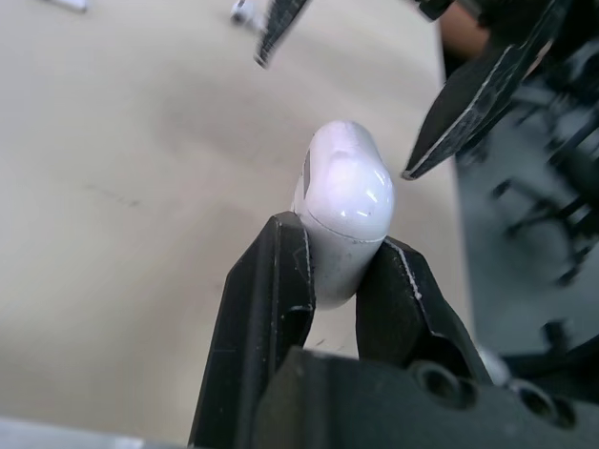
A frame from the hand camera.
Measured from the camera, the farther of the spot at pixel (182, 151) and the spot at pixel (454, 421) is the spot at pixel (182, 151).
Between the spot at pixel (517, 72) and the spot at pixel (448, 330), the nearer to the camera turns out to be the spot at pixel (448, 330).
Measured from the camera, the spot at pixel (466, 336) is 6.6cm away.
